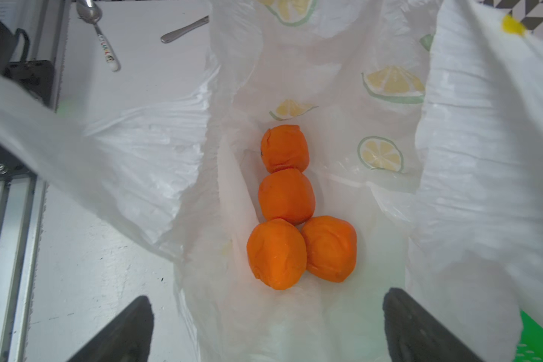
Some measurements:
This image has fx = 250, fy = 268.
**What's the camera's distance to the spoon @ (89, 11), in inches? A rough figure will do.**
19 in.

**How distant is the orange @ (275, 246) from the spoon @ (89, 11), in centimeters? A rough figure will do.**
54 cm.

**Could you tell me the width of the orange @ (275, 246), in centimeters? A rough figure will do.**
7 cm.

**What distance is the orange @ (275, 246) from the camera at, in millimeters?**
276 mm.

